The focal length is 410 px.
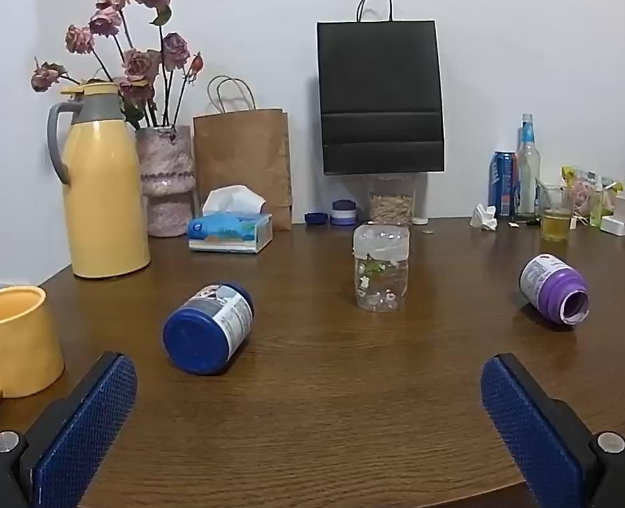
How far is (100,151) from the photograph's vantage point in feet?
1.780

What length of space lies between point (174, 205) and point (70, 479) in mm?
810

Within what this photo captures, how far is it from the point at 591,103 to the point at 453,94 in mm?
445

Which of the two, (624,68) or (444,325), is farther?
(624,68)

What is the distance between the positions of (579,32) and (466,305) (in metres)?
0.942

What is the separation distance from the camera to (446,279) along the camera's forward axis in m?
0.553

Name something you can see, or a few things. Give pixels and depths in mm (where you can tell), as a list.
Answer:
- clear plastic cup [381, 271]
- round wooden table [343, 431]: 271 mm
- yellow mug [9, 344]: 266 mm
- blue bottle [210, 327]: 323 mm
- yellow thermos [103, 185]: 552 mm

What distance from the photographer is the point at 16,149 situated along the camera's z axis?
2.767 ft

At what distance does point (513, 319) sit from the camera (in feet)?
1.378

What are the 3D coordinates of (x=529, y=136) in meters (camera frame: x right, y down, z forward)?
(0.538, -0.284, 0.881)

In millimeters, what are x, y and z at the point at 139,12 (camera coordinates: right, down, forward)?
(-409, -564, 782)

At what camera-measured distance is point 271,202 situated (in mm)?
862

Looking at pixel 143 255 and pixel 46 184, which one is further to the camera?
pixel 46 184

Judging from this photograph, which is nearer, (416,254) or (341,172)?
(416,254)

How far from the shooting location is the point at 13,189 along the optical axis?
2.858 ft

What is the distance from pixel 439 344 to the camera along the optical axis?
382 mm

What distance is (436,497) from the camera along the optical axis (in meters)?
0.204

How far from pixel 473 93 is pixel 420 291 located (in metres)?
0.615
